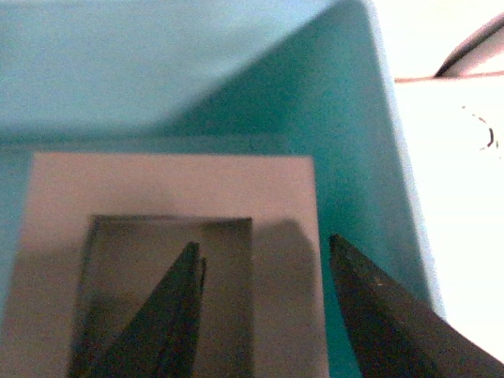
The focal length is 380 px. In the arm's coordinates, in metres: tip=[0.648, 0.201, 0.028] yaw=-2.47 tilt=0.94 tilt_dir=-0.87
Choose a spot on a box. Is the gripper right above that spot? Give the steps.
Box: at (208, 68)
Where the gripper would land: (246, 251)
Error right in the image ≈ -0.014 m
Error up in the image ≈ 0.076 m
Image right, in the arm's axes = (cos(yaw), sin(yaw)) = (cos(-2.47), sin(-2.47)) = (-0.783, -0.622)
Image up, in the arm's axes = (-sin(yaw), cos(yaw)) = (0.622, -0.783)
Move = error right × image right + error up × image up = -0.014 × (-0.783, -0.622) + 0.076 × (0.622, -0.783) = (0.058, -0.051) m
Target = tip + move = (0.648, 0.201) + (0.058, -0.051) = (0.706, 0.150) m
Distance to move = √(0.058² + (-0.051)²) = 0.077 m
Lined up (within 0.02 m)? 0.077 ≥ 0.02, so no
